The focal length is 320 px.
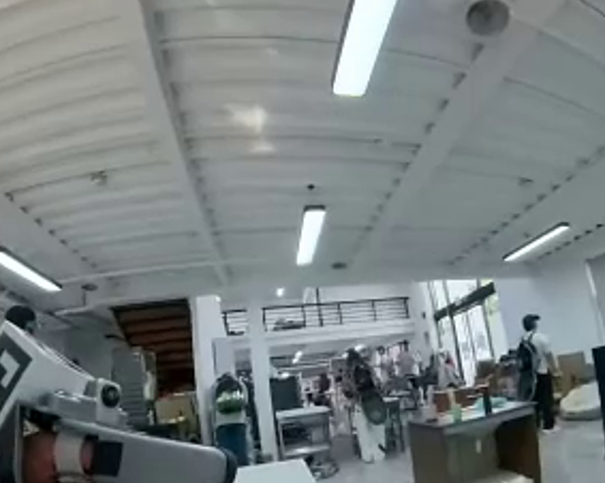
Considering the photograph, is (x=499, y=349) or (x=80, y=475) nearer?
(x=80, y=475)

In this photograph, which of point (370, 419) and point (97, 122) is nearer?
point (97, 122)

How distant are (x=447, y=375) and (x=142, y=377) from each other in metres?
4.12

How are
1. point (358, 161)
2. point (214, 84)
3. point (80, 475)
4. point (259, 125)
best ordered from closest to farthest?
point (80, 475) < point (214, 84) < point (259, 125) < point (358, 161)

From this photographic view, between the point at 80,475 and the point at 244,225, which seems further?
the point at 244,225

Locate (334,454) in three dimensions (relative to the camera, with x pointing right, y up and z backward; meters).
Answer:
(0.371, -2.840, -3.678)

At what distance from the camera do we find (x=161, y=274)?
411.7 cm

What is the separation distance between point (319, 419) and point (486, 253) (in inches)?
133.84

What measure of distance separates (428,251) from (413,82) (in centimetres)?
274.8

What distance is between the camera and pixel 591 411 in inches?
106.35

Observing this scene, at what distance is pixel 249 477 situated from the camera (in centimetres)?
154.1

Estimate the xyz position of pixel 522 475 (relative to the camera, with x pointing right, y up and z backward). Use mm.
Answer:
(1438, -1456, -1405)

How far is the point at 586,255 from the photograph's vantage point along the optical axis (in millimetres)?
3675

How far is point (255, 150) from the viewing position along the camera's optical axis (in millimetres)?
2475

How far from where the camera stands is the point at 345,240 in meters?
3.93

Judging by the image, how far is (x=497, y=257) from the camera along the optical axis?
438.6 cm

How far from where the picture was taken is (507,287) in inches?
165.51

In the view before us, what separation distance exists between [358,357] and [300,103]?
2944mm

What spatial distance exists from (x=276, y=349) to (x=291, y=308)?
599mm

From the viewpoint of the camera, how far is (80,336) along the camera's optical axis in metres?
4.51

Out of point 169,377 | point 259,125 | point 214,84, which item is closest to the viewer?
point 214,84

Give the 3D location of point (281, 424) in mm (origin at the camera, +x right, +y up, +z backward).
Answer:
(-332, -2269, -3628)

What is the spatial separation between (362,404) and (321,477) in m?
1.04
